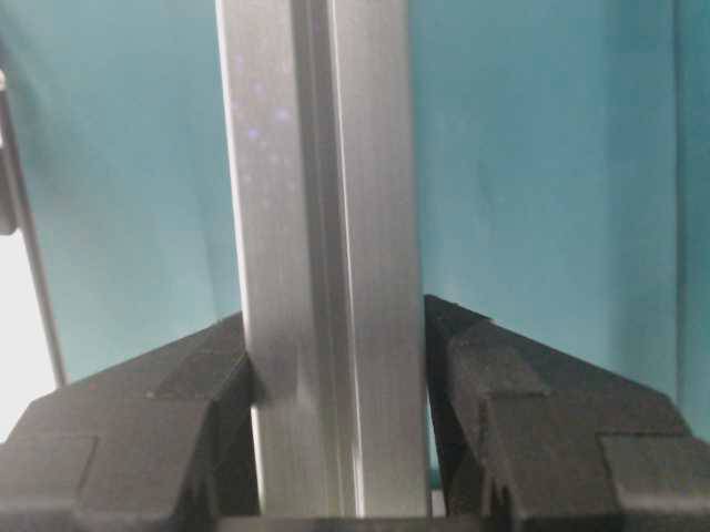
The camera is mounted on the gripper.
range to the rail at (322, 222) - 10.9 cm
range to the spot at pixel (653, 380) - 50.7 cm
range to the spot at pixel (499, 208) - 49.0 cm
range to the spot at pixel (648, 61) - 45.2 cm
